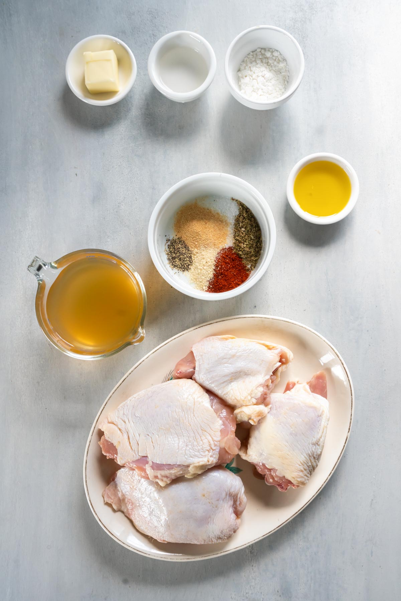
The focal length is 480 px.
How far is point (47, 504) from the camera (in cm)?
49.4
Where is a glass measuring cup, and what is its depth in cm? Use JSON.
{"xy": [80, 302], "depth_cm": 43.6}
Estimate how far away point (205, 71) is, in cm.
47.9
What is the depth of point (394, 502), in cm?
49.2
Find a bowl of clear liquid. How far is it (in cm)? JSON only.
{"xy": [181, 65], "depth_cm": 48.3}
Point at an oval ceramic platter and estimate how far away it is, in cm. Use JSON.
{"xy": [257, 491], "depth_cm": 45.9}
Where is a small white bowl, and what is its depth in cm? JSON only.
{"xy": [199, 191], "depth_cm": 46.6}
